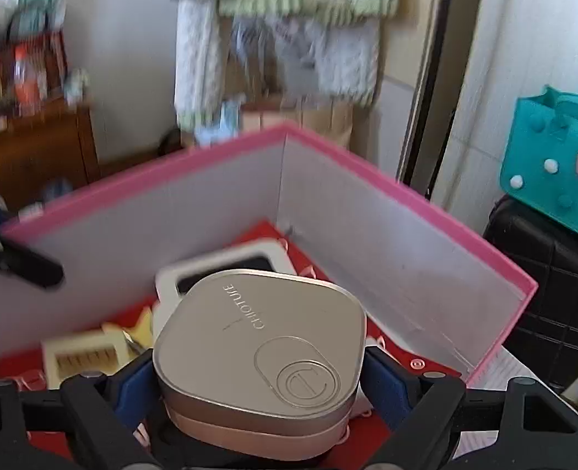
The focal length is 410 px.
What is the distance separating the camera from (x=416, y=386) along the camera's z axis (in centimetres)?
9.7

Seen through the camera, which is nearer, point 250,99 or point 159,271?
point 159,271

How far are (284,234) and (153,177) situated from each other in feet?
0.416

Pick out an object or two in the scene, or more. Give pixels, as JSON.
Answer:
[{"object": "champagne-gold compact case", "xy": [259, 353]}]

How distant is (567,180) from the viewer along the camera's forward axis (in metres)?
0.606

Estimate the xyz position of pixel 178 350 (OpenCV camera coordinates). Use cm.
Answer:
(-3.2, 3.4, 11.4)

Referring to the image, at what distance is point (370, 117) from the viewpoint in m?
1.238

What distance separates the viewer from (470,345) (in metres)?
0.234

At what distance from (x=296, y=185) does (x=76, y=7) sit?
1.258 m

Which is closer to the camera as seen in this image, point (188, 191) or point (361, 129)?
point (188, 191)

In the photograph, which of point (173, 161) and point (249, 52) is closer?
point (173, 161)

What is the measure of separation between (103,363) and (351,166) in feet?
0.642

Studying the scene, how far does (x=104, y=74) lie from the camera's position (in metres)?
1.271

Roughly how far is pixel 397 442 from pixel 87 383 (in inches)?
2.65

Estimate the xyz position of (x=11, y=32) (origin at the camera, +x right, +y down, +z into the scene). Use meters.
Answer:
(-0.794, -0.616, 0.891)

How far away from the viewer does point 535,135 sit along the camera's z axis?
619mm

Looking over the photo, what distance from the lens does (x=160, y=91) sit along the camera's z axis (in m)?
1.447

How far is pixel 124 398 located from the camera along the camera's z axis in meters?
0.093
